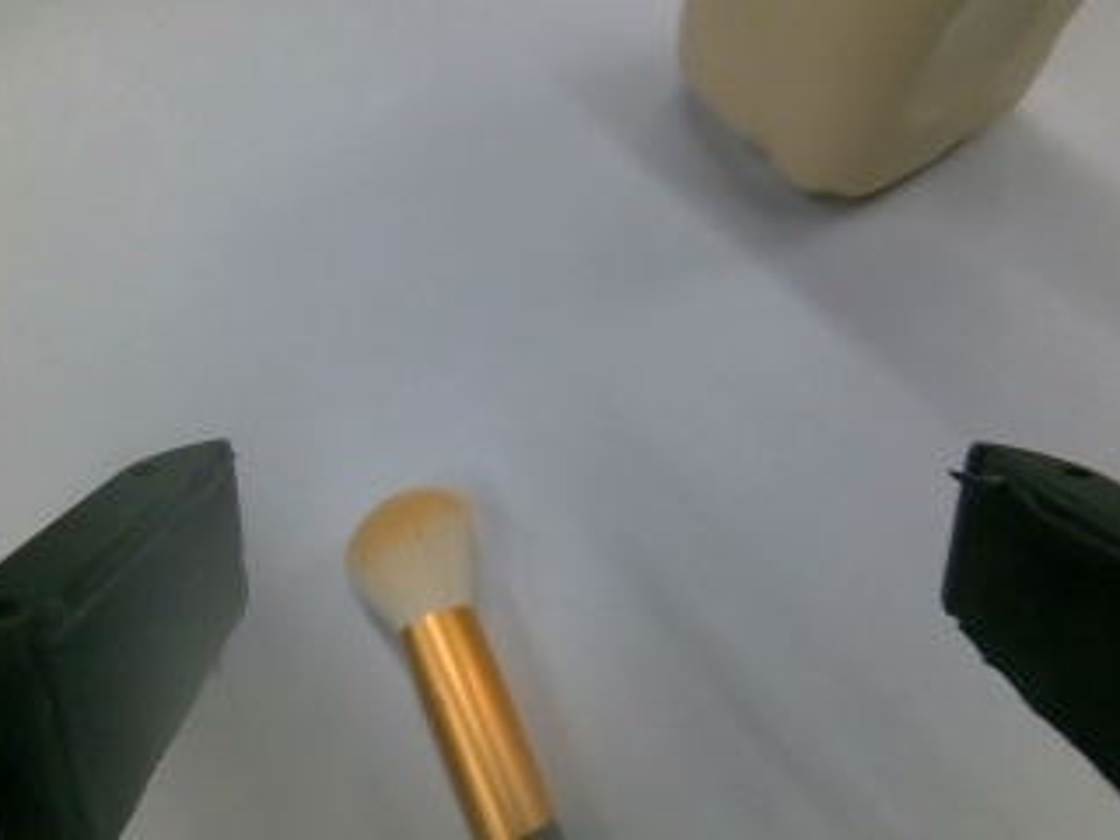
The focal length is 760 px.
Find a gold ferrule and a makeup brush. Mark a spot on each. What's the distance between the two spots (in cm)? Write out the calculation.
Gold ferrule: at (456, 673), depth ≈ 15.5 cm
Makeup brush: at (407, 551), depth ≈ 16.2 cm
Gap across the image ≈ 2.6 cm
Depth gap = 16.2 - 15.5 = 0.7 cm
Total distance = √(gap across the image² + depth gap²) = √(2.6² + 0.7²) = 2.7 cm
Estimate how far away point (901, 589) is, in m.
0.170
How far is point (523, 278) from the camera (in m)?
0.218
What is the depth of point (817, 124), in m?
0.190
